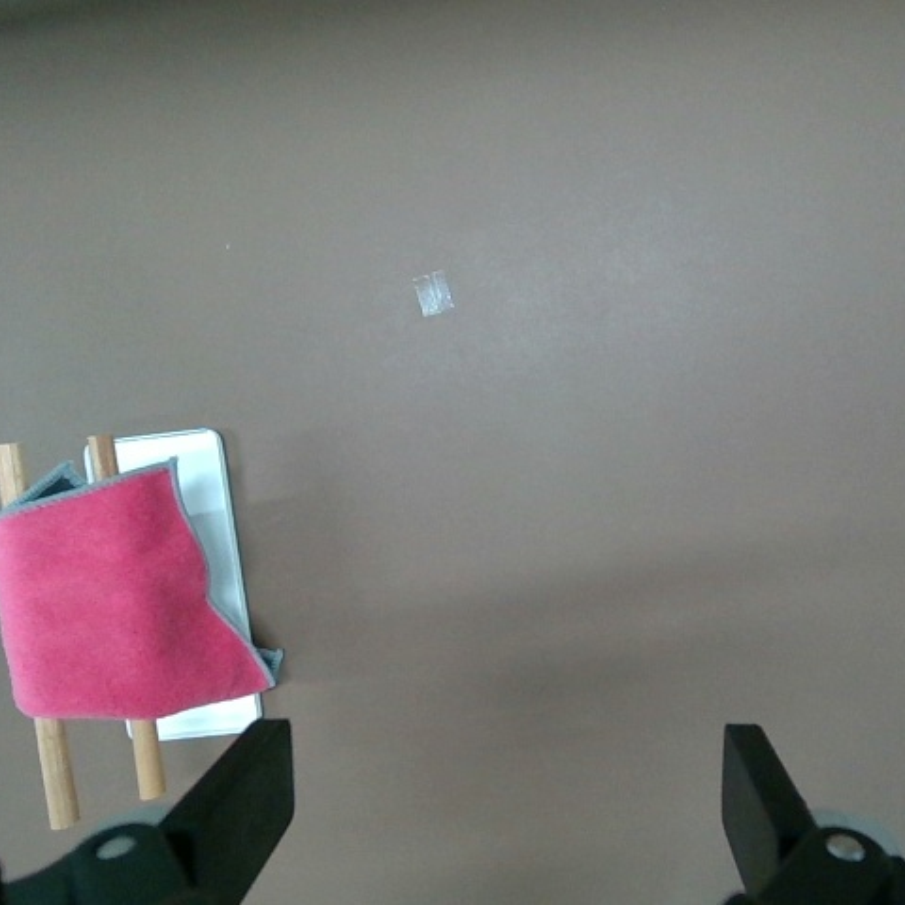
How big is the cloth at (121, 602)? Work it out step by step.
Physical span ≈ 15.7 cm
Endpoints: (92, 485), (151, 717)
Span in pixels = sqrt((151 - 92)^2 + (717 - 485)^2) = 239 px
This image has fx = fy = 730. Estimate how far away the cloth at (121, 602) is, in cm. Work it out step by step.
Distance = focal length * physical span / span in pixels = 730 * 15.7 / 239 = 48.0 cm
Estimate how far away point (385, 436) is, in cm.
56.0
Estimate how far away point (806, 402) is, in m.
0.549
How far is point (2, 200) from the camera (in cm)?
55.5
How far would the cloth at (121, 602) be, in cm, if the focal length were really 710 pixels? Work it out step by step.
Distance = focal length * physical span / span in pixels = 710 * 15.7 / 239 = 46.6 cm
